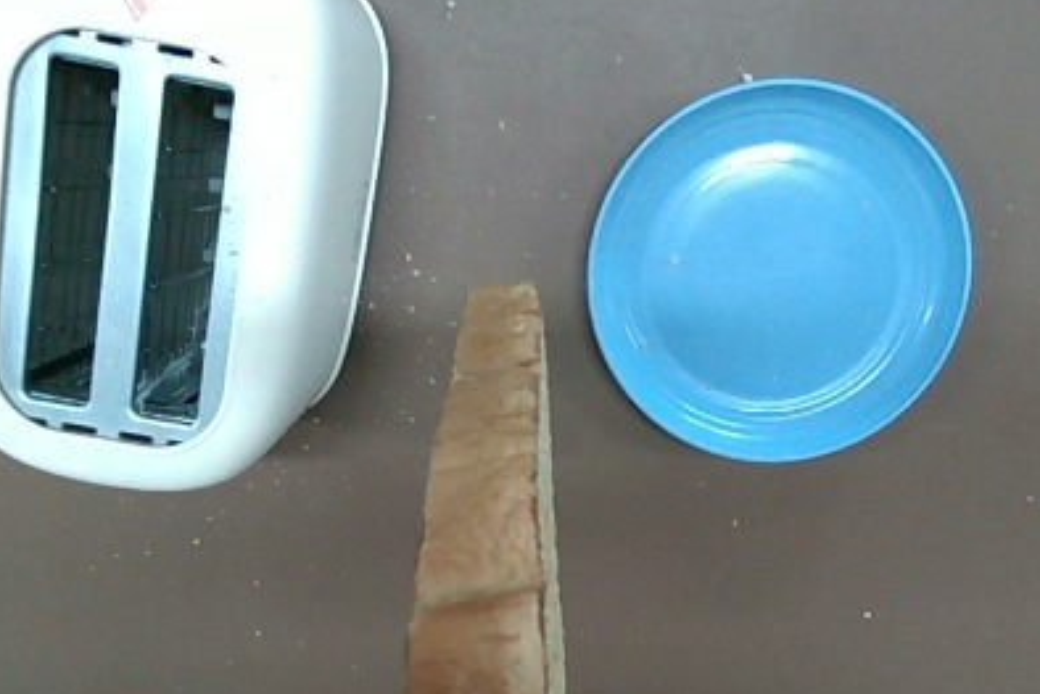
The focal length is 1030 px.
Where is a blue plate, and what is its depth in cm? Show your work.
Position in the image: (780, 262)
Edges: (587, 271), (972, 271)
Size in the image = 972 - 587 = 385 px
True size ≈ 20.0 cm
Depth = focal length * true size / size in the image = 1030 * 20.0 / 385 = 53.5 cm
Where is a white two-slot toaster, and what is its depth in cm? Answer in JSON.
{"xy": [291, 80], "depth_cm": 36.4}
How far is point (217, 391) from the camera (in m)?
0.387
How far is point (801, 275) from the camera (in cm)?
54.1
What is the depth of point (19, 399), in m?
0.385
